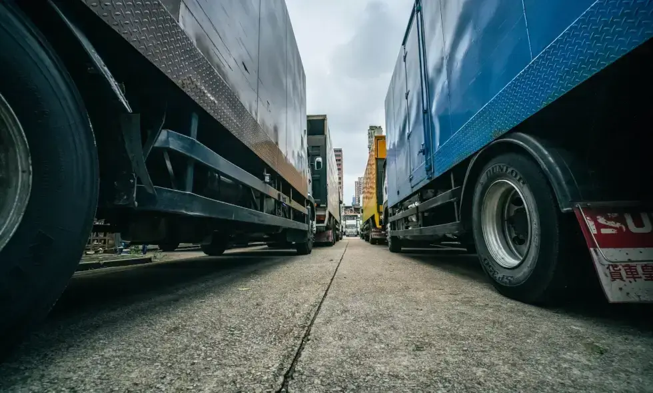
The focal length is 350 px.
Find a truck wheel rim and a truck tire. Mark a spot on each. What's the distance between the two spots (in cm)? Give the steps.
Truck wheel rim: pixel (506, 224), depth ≈ 248.1 cm
Truck tire: pixel (520, 230), depth ≈ 234.9 cm
Difference across the image ≈ 4.4 cm
Depth difference = 248.1 - 234.9 = 13.2 cm
Total distance = √(difference across the image² + depth difference²) = √(4.4² + 13.2²) = 13.9 cm
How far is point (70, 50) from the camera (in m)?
1.490
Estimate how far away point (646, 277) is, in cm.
168.2
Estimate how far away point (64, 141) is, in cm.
141.5
